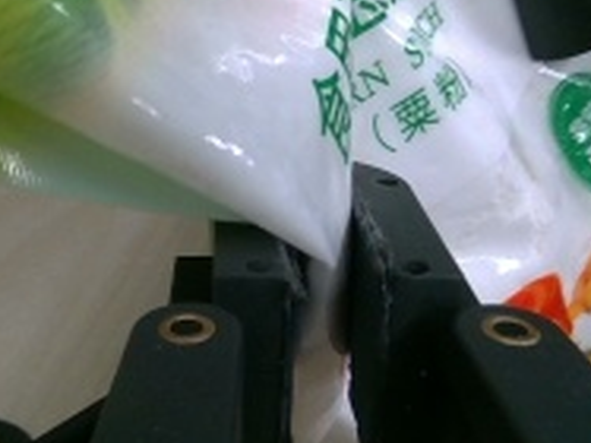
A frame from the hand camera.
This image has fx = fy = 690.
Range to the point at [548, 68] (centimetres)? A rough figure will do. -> 14
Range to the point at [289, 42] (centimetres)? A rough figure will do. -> 9
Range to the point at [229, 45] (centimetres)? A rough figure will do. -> 8
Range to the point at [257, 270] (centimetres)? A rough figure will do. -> 8
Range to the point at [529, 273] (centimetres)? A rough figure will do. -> 11
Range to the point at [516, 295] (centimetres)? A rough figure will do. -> 11
